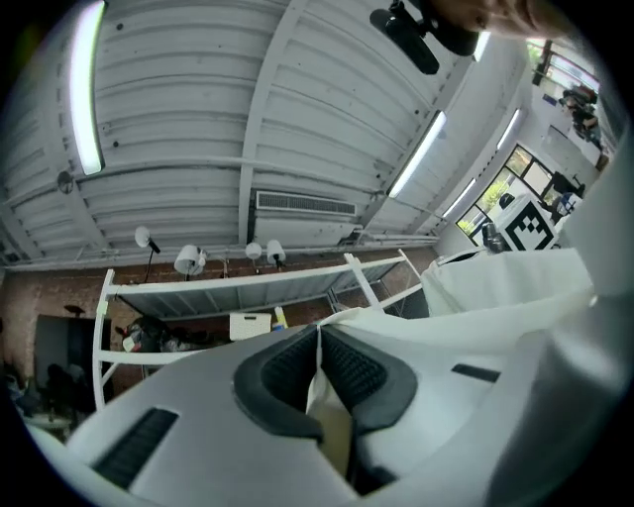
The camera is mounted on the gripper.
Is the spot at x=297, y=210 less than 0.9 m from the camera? no
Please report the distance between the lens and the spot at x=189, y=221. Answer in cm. 138.3 cm
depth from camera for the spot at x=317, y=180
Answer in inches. 64.4 in
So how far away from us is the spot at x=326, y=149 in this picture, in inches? 53.1 in
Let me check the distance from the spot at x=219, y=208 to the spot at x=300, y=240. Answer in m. 1.025 m
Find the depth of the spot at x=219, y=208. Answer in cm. 144.1 cm
